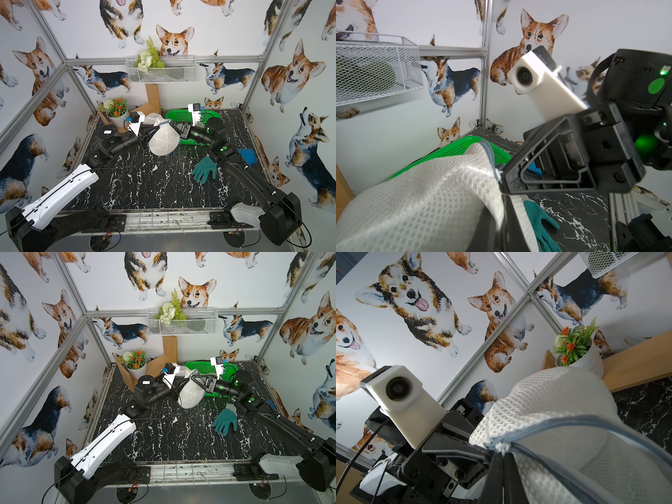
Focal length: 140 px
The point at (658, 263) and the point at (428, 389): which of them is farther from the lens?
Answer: The point at (428, 389).
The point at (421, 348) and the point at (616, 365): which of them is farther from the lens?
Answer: The point at (421, 348).
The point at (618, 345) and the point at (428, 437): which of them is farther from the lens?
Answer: The point at (618, 345).
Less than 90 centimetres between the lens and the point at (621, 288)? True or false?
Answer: True.
